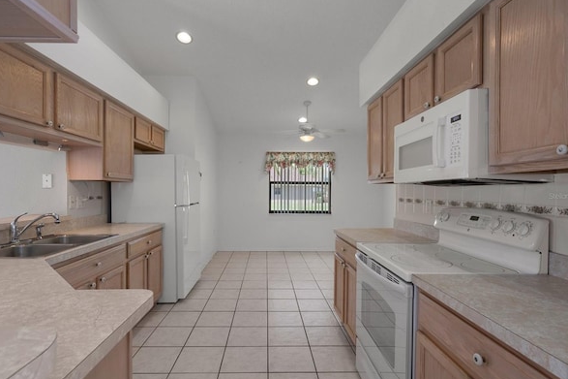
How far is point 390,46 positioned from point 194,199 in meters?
2.66

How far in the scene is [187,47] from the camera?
3258 mm

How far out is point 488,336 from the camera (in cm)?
87

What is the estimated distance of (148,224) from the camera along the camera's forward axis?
9.69 ft

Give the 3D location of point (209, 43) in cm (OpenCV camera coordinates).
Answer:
(-85, -166, 320)

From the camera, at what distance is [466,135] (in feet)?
4.34

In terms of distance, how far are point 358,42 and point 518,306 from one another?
9.90 feet

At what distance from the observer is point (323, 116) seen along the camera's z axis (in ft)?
16.7

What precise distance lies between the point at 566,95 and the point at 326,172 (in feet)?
16.6

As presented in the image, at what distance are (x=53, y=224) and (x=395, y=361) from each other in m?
2.63

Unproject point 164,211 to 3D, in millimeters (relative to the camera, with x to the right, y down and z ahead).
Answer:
(-1340, 249, 3075)

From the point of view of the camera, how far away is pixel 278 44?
3234mm

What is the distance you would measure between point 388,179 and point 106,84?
2.54m

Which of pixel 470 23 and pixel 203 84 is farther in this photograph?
pixel 203 84

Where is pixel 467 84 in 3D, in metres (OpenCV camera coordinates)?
(0.90, -0.51, 1.43)

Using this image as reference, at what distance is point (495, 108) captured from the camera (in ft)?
4.16

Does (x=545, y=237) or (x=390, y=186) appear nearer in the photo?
(x=545, y=237)

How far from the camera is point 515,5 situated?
1187mm

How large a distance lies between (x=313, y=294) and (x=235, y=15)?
10.5 feet

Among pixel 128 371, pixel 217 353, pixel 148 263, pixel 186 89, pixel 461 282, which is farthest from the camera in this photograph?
pixel 186 89

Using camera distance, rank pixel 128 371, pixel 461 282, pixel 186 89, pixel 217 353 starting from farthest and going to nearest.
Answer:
pixel 186 89 > pixel 217 353 > pixel 461 282 > pixel 128 371

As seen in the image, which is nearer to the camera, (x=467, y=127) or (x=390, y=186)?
(x=467, y=127)

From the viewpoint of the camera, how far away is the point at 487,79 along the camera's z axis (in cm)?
133
